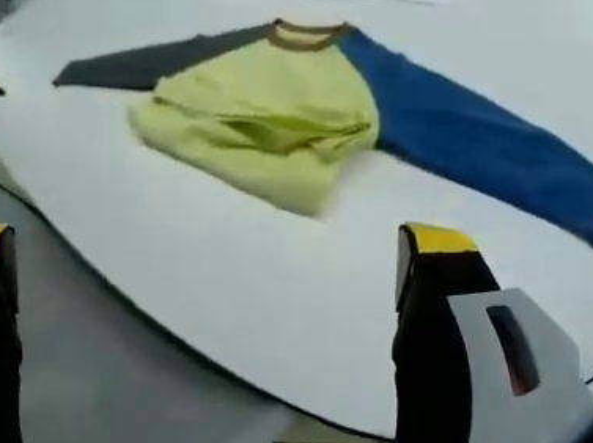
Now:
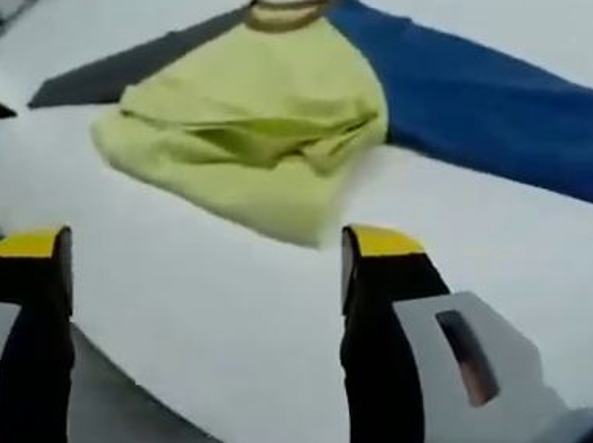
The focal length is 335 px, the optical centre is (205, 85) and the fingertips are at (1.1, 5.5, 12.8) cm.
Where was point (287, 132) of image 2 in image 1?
[300, 129]
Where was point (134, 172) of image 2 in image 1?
[167, 150]
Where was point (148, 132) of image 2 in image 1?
[181, 119]
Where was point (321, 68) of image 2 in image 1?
[331, 84]
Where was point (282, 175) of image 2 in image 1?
[294, 161]
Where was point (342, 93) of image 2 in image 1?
[345, 105]
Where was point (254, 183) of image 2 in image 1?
[270, 166]
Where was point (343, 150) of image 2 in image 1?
[343, 148]
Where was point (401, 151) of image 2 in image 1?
[387, 156]
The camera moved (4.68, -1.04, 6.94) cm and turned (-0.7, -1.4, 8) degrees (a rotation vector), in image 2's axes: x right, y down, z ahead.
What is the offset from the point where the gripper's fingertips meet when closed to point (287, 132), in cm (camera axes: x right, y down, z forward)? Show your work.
Match in image 1: (300, 129)
Lens distortion: too large to triangulate
Estimated depth: about 24.9 cm
Right of the camera: about 6.3 cm
Down from the camera: about 3.6 cm
From the fingertips = (right, down, depth) - fingertips = (6.3, 3.6, 24.9) - (1.1, 5.5, 12.8) = (5.2, -1.9, 12.1) cm
Would closing now pinch that exact spot? no
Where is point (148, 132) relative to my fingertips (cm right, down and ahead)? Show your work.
Match in image 1: (181, 119)
Lens distortion: small
Corrected for the turn = (181, 119) rotated by (0.7, 1.4, -8) degrees = (194, 117)
Parallax in x = 194 - 148 = 46 px
Pixels from centre = 194 - 205 = -11 px
Depth = (focal length * move right - pixels from centre * move ahead) / parallax = (335 * 4.68 - (-11) * 6.94) / 46 = (1567.8 - (-76.34)) / 46 = 1644.14 / 46 = 35.7 cm
Right of the camera: about -6.1 cm
Down from the camera: about 5.2 cm
From the fingertips = (right, down, depth) - fingertips = (-6.1, 5.2, 35.7) - (1.1, 5.5, 12.8) = (-7.2, -0.3, 22.9) cm
Would closing now pinch that exact spot? no
